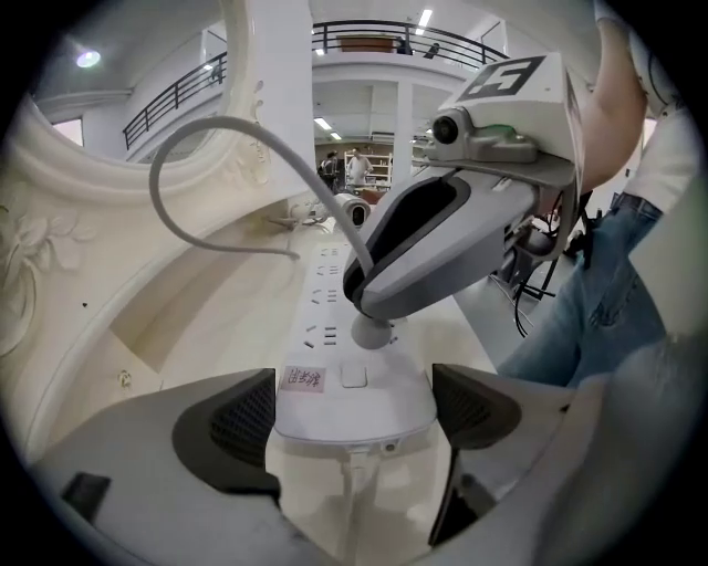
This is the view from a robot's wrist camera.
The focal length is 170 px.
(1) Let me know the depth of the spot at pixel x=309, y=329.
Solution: 8.9 centimeters.
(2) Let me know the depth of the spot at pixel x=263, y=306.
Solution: 17.8 centimeters.
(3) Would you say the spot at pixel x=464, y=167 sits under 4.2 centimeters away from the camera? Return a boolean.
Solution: False
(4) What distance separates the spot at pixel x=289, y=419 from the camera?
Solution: 5.2 centimeters.
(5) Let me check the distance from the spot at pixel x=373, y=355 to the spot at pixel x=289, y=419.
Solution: 5.2 centimeters.
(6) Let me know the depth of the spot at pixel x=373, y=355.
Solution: 8.7 centimeters.
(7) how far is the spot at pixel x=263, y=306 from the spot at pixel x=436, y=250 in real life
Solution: 18.2 centimeters.
